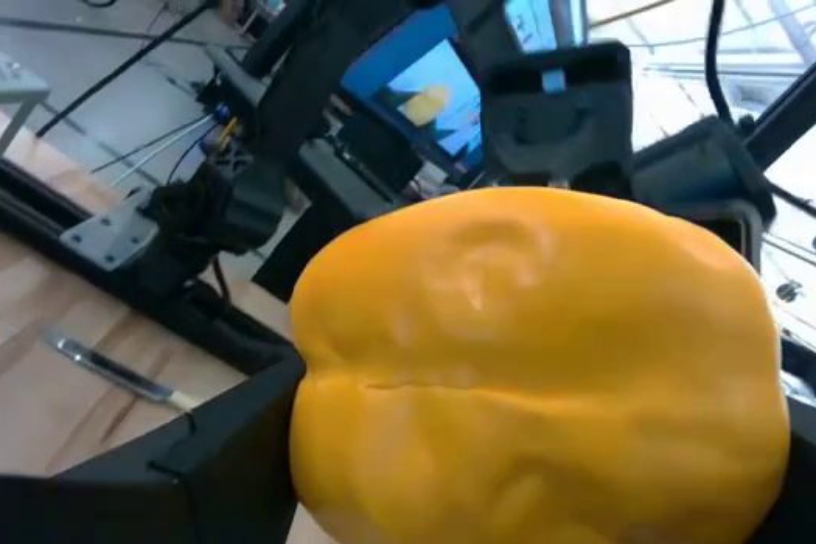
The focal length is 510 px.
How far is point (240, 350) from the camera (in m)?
0.50
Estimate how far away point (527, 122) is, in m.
0.20
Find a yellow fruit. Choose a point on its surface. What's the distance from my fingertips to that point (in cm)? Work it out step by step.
Where the fingertips would meet: pixel (494, 372), depth ≈ 11.0 cm
Yellow fruit: pixel (541, 417), depth ≈ 6.6 cm
Ahead = object depth - fingertip depth = 6.6 - 11.0 = -4.4 cm
Right of the fingertips ≈ 0.2 cm
Down from the fingertips ≈ -0.2 cm
Straight-line distance = √(ahead² + right² + down²) = √((-4.4)² + 0.2² + (-0.2)²) = 4.4 cm
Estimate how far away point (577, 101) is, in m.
0.20
